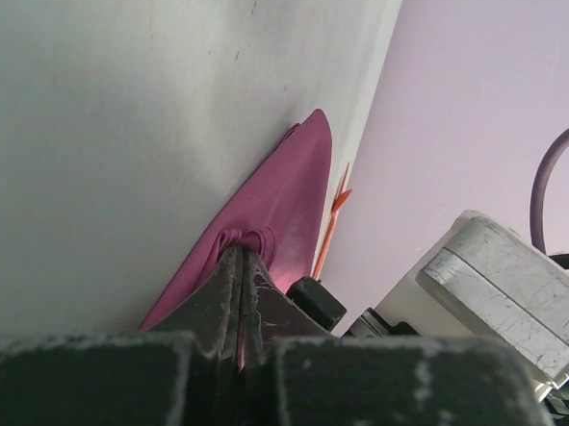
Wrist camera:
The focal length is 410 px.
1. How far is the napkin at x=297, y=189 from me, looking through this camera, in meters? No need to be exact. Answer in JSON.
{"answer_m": 0.20}
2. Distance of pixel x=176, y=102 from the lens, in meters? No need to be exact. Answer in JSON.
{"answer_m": 0.09}
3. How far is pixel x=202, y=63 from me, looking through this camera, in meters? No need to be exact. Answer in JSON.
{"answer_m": 0.10}
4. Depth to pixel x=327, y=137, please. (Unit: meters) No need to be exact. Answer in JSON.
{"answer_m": 0.21}
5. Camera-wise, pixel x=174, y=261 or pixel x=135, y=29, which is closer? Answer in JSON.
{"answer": "pixel x=135, y=29"}
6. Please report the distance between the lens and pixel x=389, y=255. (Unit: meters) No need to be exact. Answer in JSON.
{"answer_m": 0.83}
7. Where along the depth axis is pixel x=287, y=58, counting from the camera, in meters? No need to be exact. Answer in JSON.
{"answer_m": 0.16}
